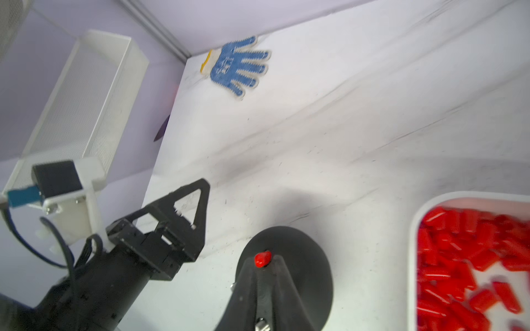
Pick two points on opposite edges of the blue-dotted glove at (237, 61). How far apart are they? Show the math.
Actual span ~ 14.6 cm
Edge pixels: (221, 85), (255, 36)
Span in the image = sqrt((255 - 221)**2 + (85 - 36)**2) = 60 px
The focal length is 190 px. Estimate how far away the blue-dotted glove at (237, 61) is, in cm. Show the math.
Distance from the camera = focal length * actual span / span in the image = 190 * 14.6 / 60 = 46.2 cm
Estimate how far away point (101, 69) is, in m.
0.44
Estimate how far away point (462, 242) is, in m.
0.20
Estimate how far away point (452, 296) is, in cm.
19.9
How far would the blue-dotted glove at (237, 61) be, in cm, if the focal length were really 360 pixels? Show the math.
Distance from the camera = focal length * actual span / span in the image = 360 * 14.6 / 60 = 87.6 cm
